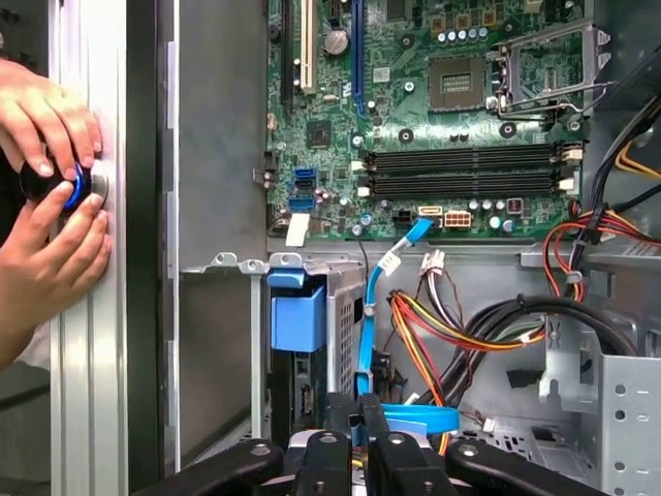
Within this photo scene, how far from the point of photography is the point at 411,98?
1.052 feet

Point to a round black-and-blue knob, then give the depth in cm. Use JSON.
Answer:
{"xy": [75, 191], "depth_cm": 40.7}

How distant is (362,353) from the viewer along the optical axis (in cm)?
26.7

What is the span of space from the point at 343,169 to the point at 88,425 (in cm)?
38.8

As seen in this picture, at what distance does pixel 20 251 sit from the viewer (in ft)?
1.26

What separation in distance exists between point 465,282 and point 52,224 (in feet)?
1.28

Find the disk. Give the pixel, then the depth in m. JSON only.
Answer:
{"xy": [297, 318], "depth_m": 0.200}

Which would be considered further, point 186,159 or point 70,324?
point 70,324

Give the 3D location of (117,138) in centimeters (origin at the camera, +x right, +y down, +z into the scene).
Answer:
(-22.3, -12.0, 42.3)

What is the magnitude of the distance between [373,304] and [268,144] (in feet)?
0.57

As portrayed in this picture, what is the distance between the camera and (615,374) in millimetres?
158

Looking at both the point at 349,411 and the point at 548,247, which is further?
the point at 548,247

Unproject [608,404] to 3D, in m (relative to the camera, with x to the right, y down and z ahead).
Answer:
(0.109, 0.059, 0.158)

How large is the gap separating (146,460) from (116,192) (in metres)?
0.30

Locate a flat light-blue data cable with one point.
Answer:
(368, 336)

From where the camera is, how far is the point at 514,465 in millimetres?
97

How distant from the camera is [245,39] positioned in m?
0.32

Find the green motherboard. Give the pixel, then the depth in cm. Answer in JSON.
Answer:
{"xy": [434, 114], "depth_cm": 31.6}

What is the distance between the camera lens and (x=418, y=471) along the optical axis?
0.09 m

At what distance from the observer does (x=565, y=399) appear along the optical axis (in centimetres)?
25.5

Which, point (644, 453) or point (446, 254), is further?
point (446, 254)
